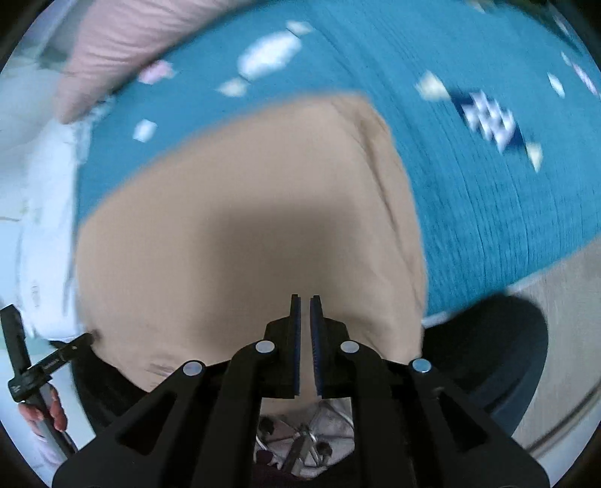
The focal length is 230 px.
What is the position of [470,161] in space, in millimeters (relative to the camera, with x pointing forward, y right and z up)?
(166, 162, 80)

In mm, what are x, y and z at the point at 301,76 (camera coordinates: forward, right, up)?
(219, 1, 197)

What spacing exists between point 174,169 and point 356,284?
0.228 m

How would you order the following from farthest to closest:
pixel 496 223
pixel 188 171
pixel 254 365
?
pixel 188 171 > pixel 496 223 > pixel 254 365

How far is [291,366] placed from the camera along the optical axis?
0.074 metres

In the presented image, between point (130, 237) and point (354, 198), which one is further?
point (130, 237)

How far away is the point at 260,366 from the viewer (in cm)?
7.2

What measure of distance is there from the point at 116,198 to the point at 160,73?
0.271m

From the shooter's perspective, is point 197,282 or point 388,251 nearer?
point 388,251

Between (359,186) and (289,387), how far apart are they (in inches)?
6.07

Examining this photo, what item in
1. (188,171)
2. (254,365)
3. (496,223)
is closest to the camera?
(254,365)

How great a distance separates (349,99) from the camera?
0.590 feet

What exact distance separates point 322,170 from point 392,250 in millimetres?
87

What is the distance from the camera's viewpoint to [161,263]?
22.7 cm

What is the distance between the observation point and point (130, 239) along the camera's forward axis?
24.6 centimetres

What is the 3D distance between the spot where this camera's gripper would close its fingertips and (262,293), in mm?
70

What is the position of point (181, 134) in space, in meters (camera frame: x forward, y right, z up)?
(0.261, -0.161, 0.150)

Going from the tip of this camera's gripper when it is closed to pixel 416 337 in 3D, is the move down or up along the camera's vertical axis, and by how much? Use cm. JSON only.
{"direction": "down", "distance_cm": 4.0}

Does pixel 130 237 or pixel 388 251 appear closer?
pixel 388 251

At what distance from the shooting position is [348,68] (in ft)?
0.669

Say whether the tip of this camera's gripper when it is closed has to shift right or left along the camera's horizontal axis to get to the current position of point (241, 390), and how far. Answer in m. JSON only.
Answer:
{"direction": "left", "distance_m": 0.019}

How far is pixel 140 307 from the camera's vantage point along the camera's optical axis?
23.4 centimetres

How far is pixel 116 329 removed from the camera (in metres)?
0.249

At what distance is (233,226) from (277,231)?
0.143ft

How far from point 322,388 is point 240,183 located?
0.182 m

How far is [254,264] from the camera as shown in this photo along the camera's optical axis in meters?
0.195

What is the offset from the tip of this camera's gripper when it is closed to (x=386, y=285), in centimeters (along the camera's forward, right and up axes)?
(4.0, 6.5, 0.5)
